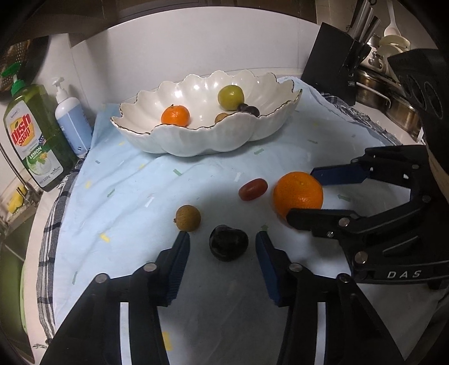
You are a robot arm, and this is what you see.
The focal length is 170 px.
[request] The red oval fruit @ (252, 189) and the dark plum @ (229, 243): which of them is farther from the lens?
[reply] The red oval fruit.
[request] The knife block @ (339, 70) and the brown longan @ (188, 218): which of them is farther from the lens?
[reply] The knife block.
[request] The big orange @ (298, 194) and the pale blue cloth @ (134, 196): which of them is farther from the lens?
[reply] The pale blue cloth.
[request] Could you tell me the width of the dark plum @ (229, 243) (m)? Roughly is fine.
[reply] About 0.03 m.
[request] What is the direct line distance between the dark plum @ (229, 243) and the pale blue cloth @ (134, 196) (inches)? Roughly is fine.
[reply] About 5 in.
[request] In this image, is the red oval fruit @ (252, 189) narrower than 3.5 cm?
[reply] Yes.
